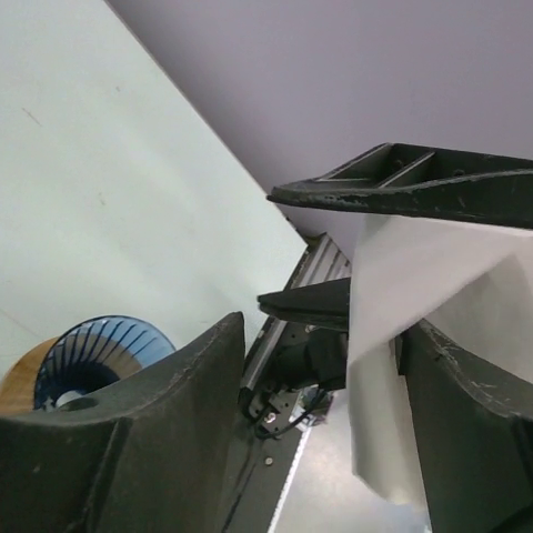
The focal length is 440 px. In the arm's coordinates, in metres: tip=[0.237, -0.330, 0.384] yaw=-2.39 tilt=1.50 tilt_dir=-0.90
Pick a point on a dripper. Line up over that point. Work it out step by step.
Dripper: pixel (103, 350)
Going straight down, the gripper lands at: (322, 321)
Offset right in the image ≈ 0.007 m (measured in the arm's xy plane; from this camera angle, the point appears left of the landing spot)
Offset up in the image ≈ 0.053 m (measured in the arm's xy plane; from this camera angle, the point appears below the landing spot)
Image right, in the arm's axes = (cos(yaw), sin(yaw)) = (cos(-2.39), sin(-2.39)) = (-0.731, -0.683)
Image up, in the arm's axes = (-sin(yaw), cos(yaw)) = (0.683, -0.731)
Move = offset right × image right + offset up × image up = 0.007 × (-0.731, -0.683) + 0.053 × (0.683, -0.731) = (0.031, -0.044) m
New position = tip + move = (0.237, -0.330) + (0.031, -0.044) = (0.268, -0.374) m
Length of the move = √(0.031² + (-0.044)²) = 0.054 m
Lined up before moving (within 0.02 m)? 0.054 ≥ 0.02, so no
